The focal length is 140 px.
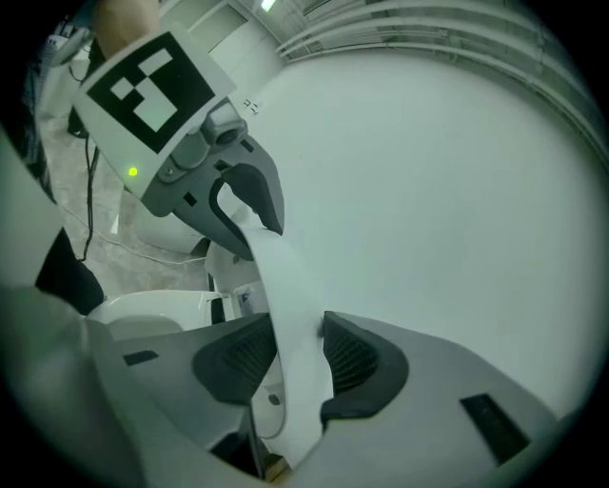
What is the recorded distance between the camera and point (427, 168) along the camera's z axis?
0.41m

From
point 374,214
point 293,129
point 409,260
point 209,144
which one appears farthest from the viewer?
point 293,129

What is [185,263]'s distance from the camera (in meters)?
0.91

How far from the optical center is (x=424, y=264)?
371mm

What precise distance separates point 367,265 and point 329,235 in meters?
0.19

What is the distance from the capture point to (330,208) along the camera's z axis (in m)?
0.60

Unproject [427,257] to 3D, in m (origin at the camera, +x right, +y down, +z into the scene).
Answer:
(0.391, 0.051, 0.370)

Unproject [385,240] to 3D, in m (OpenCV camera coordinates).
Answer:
(0.281, -0.003, 0.454)

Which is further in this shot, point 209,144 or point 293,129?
point 293,129

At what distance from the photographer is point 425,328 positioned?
12.62 inches

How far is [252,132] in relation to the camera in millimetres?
1315

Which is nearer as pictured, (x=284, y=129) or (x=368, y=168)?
(x=368, y=168)

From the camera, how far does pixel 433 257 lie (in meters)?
0.36

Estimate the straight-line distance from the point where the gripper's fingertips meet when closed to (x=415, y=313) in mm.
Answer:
459

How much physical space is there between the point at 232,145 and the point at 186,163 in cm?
4.6

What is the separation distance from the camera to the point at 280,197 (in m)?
0.16

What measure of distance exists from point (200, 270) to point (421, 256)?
132.8cm

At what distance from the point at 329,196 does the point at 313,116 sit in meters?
0.72

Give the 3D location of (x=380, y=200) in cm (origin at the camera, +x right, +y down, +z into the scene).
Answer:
(28.7, -15.3, 49.2)

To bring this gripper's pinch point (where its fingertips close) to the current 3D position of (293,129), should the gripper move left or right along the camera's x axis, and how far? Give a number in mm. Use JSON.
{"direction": "left", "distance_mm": 67}

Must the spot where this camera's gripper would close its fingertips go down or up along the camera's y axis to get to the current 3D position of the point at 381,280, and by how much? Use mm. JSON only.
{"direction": "down", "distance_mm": 76}

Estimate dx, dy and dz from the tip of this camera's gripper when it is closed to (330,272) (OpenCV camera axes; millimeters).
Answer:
(109, 62, 424)

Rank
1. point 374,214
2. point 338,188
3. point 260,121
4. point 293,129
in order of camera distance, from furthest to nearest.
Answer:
point 260,121
point 293,129
point 338,188
point 374,214

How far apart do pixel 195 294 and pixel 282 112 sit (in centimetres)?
156.7

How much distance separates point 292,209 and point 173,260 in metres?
0.98

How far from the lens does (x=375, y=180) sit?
1.696 ft

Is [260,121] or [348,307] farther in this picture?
[260,121]
